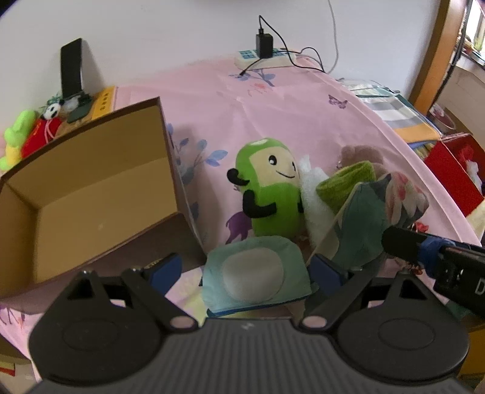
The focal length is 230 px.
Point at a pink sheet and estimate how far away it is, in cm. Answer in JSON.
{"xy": [214, 111], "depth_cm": 36.4}
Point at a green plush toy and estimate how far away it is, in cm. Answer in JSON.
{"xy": [265, 174], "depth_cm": 23.2}
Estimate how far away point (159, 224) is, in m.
0.149
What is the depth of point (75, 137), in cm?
22.3
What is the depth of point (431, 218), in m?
0.268
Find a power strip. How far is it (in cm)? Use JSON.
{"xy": [280, 59], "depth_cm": 48.1}
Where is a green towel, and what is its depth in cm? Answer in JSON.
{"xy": [334, 190], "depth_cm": 19.4}
